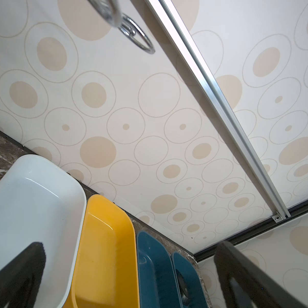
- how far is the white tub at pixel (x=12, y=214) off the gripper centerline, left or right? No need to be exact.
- About 22 centimetres left.
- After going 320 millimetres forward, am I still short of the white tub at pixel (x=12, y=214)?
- No
